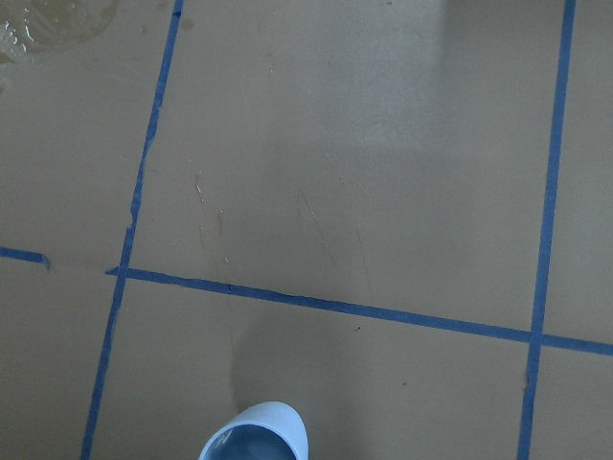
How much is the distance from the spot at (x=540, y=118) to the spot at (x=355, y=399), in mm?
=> 315 mm
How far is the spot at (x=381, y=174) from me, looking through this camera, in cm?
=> 42.9 cm
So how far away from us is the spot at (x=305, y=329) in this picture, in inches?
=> 16.5 in
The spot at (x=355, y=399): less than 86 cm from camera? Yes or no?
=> yes
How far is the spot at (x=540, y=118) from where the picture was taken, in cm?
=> 41.9 cm
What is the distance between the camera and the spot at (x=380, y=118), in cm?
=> 43.6 cm
